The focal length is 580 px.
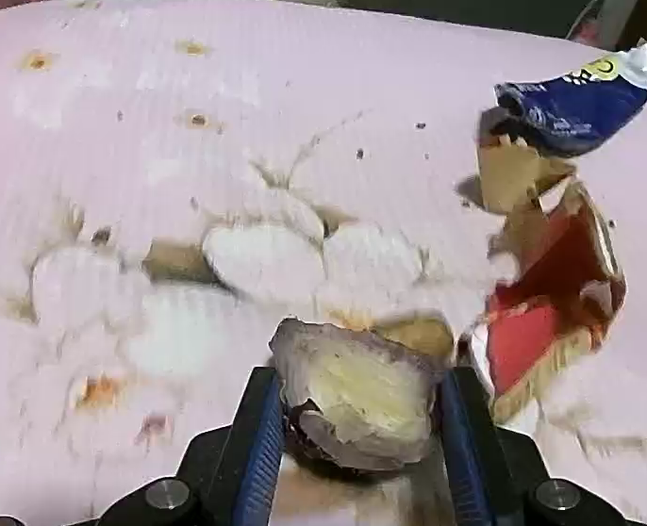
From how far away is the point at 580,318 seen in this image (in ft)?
0.444

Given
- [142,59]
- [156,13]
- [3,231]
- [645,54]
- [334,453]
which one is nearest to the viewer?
[334,453]

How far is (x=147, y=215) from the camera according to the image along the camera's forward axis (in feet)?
0.551

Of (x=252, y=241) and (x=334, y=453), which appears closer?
(x=334, y=453)

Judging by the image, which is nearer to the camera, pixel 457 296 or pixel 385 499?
pixel 385 499

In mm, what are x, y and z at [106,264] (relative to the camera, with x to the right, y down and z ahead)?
(-59, 1, 150)

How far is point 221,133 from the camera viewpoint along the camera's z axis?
0.656ft

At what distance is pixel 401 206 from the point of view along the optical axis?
0.197 meters

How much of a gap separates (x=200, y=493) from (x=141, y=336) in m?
0.063

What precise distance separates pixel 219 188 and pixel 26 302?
73mm

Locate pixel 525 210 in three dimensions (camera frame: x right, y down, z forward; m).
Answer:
(0.066, -0.017, 0.179)

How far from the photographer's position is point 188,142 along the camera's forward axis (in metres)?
0.192

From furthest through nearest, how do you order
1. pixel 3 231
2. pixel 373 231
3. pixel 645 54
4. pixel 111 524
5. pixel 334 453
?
1. pixel 645 54
2. pixel 373 231
3. pixel 3 231
4. pixel 334 453
5. pixel 111 524

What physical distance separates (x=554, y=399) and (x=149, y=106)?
0.165 meters

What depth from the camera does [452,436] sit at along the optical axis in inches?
3.92

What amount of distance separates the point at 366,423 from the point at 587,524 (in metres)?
0.050

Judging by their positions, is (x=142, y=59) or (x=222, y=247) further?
(x=142, y=59)

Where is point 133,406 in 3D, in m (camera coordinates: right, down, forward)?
(-0.044, 0.033, 0.125)

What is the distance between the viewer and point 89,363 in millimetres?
129

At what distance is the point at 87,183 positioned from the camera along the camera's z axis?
17.0 centimetres

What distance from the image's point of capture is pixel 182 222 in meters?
0.170

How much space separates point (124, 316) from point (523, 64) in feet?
0.807

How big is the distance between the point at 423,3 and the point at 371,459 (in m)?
1.097
